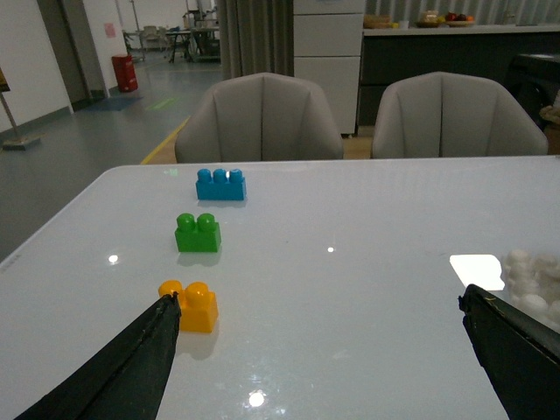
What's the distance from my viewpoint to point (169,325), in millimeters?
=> About 92 mm from the camera.
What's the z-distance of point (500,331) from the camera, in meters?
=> About 0.083 m.
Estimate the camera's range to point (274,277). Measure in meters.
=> 0.500 m, roughly.
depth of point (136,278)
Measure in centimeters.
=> 50.6 cm or so.
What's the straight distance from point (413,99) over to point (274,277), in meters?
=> approx 0.736 m
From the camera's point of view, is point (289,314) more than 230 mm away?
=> yes
